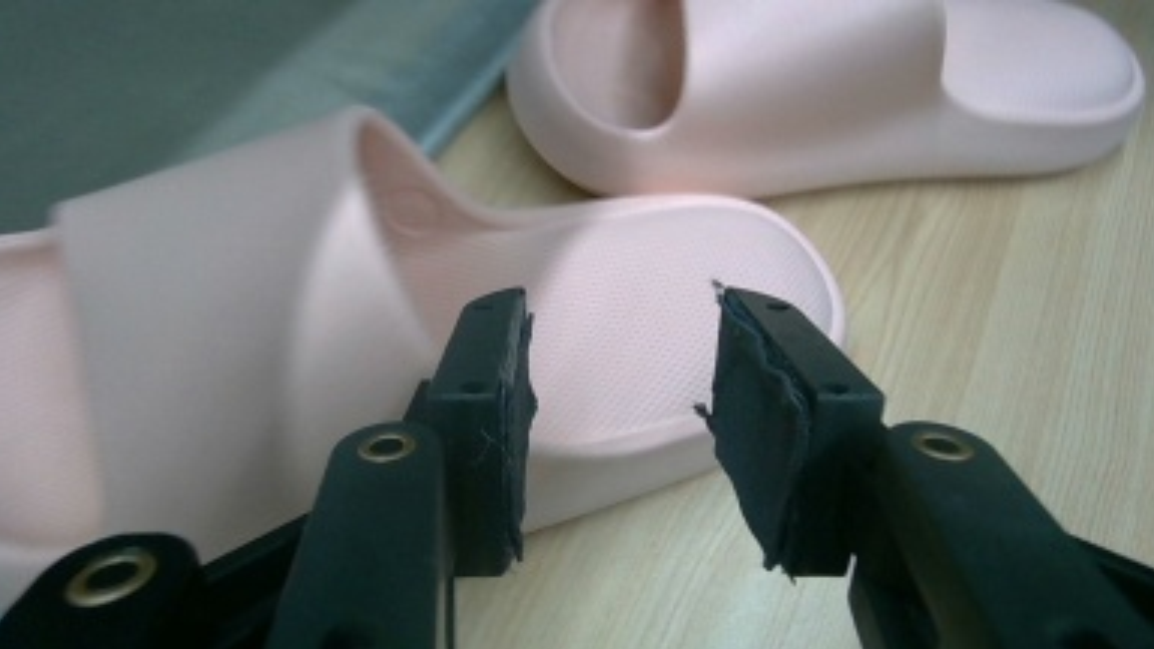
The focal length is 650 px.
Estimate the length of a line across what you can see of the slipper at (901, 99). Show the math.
Actual span: about 24.9 cm
Endpoints: (512, 99), (1143, 99)
Apparent span = 1143 - 512 = 631 px
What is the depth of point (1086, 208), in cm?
26.5
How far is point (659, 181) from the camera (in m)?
0.228
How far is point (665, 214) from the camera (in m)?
0.222
